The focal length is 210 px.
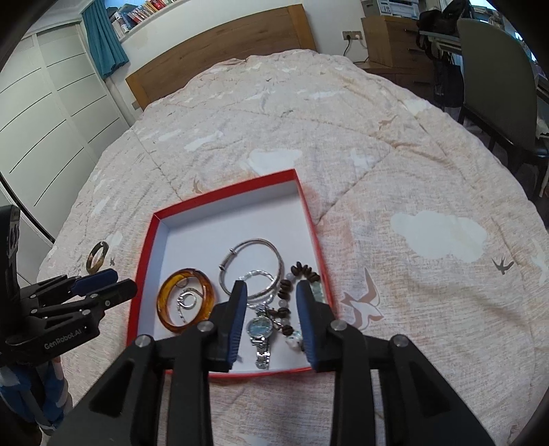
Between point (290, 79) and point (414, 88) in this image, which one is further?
point (414, 88)

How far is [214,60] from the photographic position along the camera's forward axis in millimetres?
1184

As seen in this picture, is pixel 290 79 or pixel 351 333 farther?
pixel 290 79

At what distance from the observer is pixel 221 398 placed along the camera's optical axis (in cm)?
13.4

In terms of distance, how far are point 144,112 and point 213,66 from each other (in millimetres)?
620

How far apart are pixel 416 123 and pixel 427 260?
0.286 metres

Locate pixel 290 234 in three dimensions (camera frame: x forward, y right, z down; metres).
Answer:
(0.229, 0.021, 0.003)

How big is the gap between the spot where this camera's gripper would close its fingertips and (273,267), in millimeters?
82

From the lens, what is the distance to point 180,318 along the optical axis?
202 millimetres

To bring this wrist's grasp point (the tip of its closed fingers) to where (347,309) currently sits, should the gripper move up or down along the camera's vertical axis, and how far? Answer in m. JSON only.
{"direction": "down", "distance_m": 0.026}

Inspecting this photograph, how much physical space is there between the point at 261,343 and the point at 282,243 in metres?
0.106

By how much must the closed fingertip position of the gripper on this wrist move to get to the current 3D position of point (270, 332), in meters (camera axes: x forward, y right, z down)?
(0.036, -0.002, 0.049)

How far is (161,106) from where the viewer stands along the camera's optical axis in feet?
3.588

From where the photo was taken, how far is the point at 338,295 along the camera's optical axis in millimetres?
161

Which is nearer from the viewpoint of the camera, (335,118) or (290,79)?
(335,118)

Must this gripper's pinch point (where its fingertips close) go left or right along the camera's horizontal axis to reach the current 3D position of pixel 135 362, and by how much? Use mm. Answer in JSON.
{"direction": "left", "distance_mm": 48}

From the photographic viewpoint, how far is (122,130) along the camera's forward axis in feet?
4.800

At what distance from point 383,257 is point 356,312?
5.6cm

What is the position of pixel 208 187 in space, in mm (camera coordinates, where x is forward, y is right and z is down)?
(316, -98, -69)

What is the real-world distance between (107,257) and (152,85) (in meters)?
1.752

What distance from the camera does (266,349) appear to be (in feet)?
0.534

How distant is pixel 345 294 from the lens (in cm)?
16.1

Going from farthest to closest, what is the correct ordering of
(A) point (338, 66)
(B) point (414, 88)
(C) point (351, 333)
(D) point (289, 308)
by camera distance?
1. (B) point (414, 88)
2. (A) point (338, 66)
3. (D) point (289, 308)
4. (C) point (351, 333)

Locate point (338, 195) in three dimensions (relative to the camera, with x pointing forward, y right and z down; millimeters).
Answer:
(240, 79, -43)

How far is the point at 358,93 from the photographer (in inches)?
16.49

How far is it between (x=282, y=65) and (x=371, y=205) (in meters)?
1.034

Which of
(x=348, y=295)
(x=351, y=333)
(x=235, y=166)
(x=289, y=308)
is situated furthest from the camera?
(x=235, y=166)
